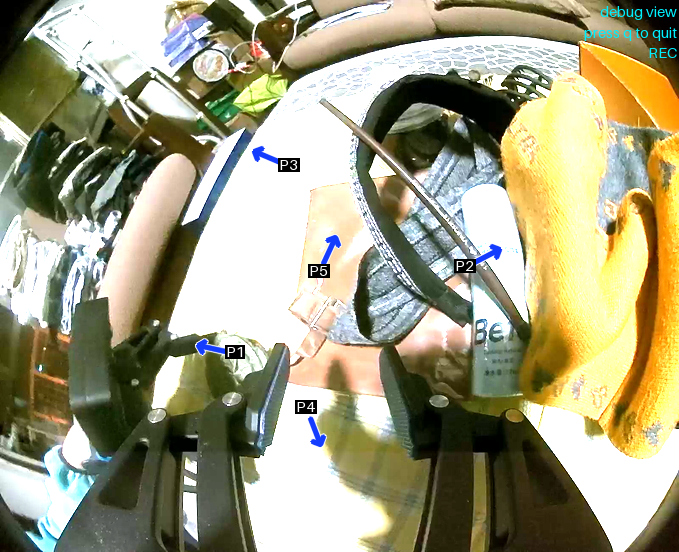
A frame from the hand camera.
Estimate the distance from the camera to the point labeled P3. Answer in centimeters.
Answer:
36.2 centimeters
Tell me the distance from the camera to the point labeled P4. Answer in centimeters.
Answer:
15.4 centimeters
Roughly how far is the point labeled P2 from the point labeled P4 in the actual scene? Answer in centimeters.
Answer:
16.5 centimeters
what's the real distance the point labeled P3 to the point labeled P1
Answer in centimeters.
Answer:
30.3 centimeters
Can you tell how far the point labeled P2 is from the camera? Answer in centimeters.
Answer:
11.8 centimeters
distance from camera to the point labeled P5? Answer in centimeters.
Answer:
20.7 centimeters
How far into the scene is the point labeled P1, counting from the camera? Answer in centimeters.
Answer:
20.9 centimeters
